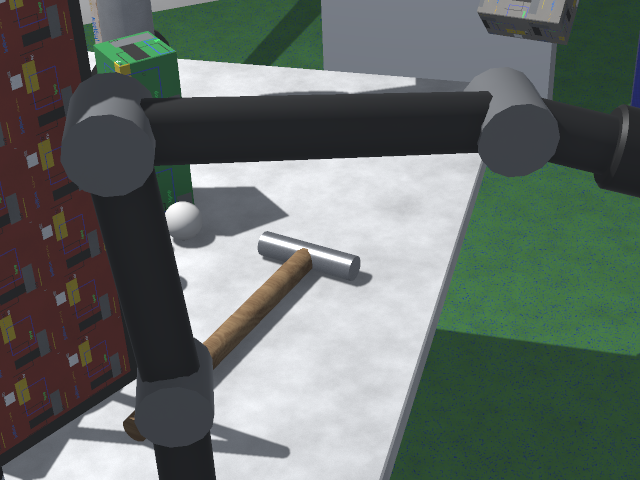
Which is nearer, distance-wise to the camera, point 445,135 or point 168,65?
point 445,135

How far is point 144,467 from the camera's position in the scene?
922 millimetres

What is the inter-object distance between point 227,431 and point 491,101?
15.69 inches

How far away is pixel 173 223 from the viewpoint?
1192 mm

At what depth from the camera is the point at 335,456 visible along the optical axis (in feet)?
3.033

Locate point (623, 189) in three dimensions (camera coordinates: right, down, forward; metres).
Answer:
(0.203, -0.034, 0.737)

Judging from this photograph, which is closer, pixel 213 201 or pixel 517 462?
pixel 213 201

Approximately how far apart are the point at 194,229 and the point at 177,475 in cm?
45.1

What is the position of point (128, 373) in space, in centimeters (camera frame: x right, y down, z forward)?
(-14.7, 10.2, 84.3)

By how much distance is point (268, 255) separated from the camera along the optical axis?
1.170 meters

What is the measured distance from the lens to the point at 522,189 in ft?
8.168

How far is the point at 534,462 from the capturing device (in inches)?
69.56

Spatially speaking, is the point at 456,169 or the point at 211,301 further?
the point at 456,169

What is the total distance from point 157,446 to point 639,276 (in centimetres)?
159.7

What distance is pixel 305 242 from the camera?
115.7 cm

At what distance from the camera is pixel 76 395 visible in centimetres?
80.8

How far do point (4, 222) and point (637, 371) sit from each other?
4.847 ft
